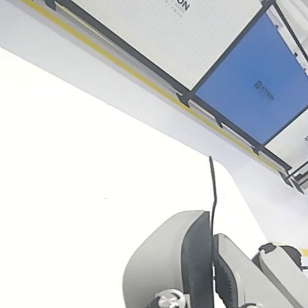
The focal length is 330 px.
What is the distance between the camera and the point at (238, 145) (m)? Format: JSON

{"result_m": 3.210}

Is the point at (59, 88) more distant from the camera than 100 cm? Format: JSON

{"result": false}

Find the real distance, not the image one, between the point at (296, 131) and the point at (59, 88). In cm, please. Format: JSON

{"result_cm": 335.5}

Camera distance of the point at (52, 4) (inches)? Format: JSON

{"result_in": 93.2}

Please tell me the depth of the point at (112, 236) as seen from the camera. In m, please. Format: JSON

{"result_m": 0.353}

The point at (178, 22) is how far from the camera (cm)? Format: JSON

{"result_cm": 248.5}

